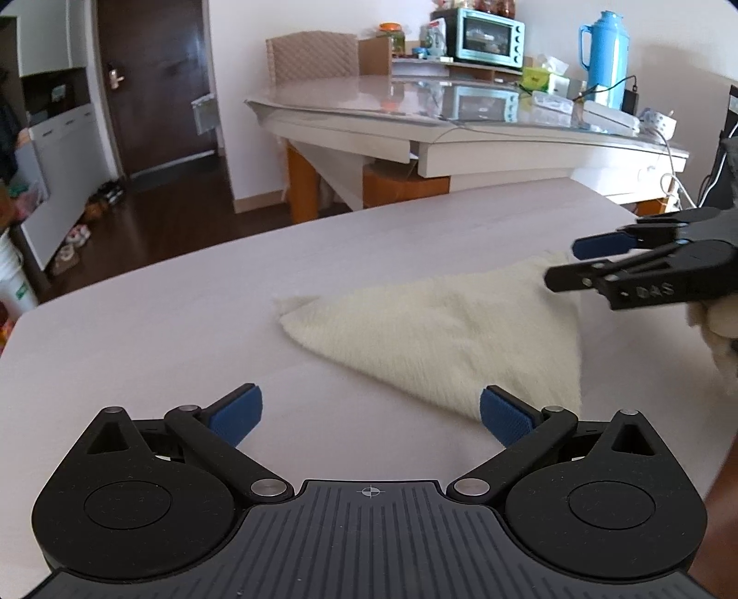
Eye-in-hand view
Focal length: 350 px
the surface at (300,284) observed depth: 26.0cm.
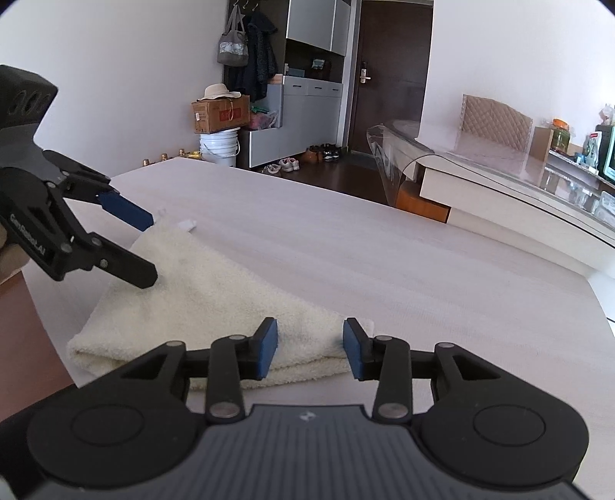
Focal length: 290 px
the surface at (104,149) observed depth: 135.1cm.
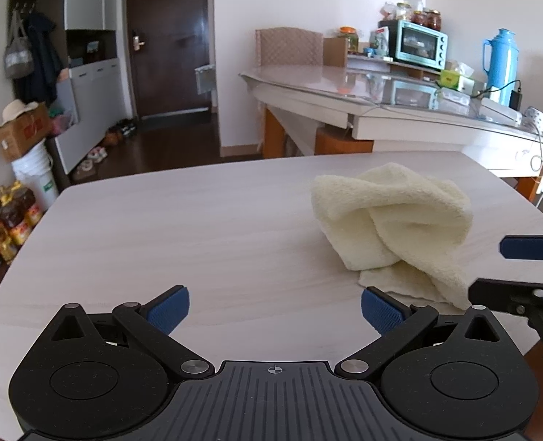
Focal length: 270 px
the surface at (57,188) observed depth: 159.3cm.
